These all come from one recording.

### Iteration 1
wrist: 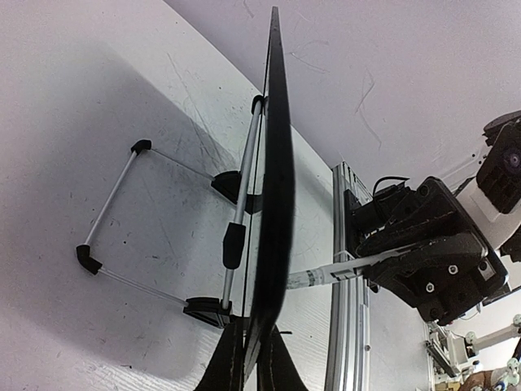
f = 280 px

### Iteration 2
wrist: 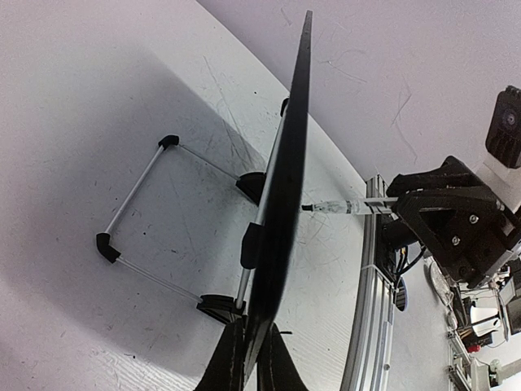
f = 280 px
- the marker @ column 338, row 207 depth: 17.6 centimeters
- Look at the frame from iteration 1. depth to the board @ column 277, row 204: 5.9 centimeters
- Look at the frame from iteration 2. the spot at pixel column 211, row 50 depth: 46.5 centimeters
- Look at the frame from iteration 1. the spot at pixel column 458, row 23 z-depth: 41.7 centimeters
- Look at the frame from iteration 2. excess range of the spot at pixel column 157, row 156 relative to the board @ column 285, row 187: 21.3 centimeters
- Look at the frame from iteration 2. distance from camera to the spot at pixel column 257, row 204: 34.3 centimeters
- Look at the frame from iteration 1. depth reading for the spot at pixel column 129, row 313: 19.2 centimeters
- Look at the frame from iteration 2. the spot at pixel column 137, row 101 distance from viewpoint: 29.2 centimeters
